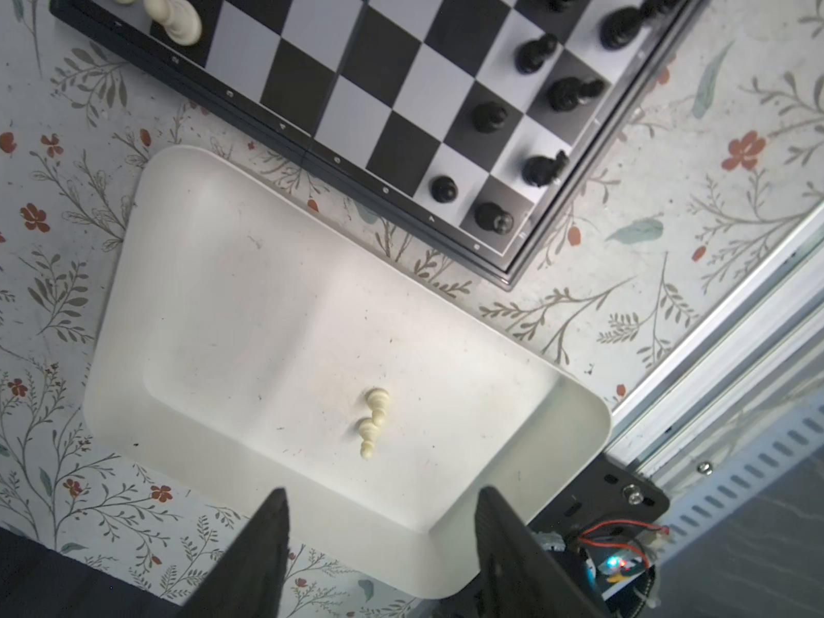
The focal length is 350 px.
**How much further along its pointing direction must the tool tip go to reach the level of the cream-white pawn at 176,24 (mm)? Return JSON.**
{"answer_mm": 123}

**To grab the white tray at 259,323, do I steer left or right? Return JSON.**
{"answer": "left"}

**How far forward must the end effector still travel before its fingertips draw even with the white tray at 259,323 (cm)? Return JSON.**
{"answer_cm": 13.4}

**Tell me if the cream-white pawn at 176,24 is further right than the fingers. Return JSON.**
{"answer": false}

